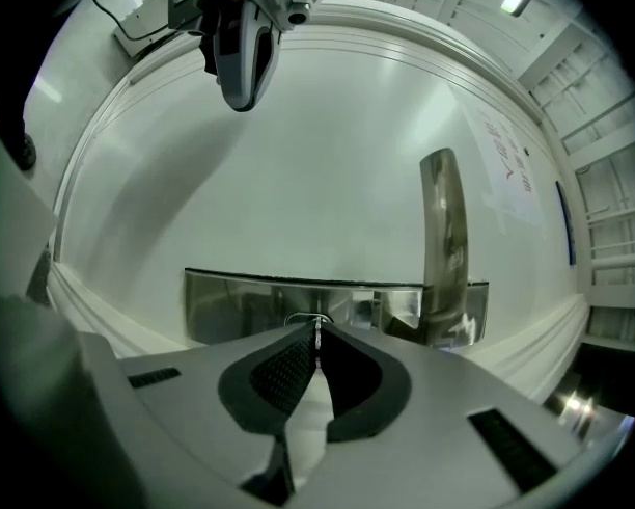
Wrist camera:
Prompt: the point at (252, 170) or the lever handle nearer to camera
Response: The lever handle.

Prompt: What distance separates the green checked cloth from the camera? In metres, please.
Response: Not in view.

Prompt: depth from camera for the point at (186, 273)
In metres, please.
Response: About 0.135 m.

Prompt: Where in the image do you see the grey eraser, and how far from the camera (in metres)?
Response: Not in the image.

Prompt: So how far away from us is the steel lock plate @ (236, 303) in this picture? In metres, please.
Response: About 0.128 m.

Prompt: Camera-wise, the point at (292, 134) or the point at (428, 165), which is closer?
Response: The point at (428, 165).

